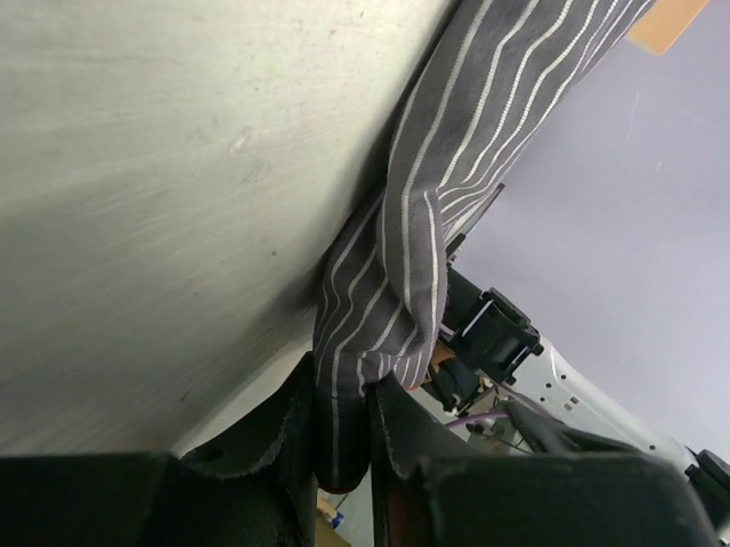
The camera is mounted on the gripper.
the spot at pixel column 408, row 309 depth (from camera) (inches) = 4.5
lens-to-spot at pixel column 578, row 136 distance (inches) = 26.4
depth separation the spot at pixel column 55, row 305 to the spot at pixel column 580, row 222 (inches) = 26.9
the spot at pixel column 55, row 282 depth value (inches) = 1.6
distance camera to the spot at pixel column 487, row 509 (inches) = 1.3
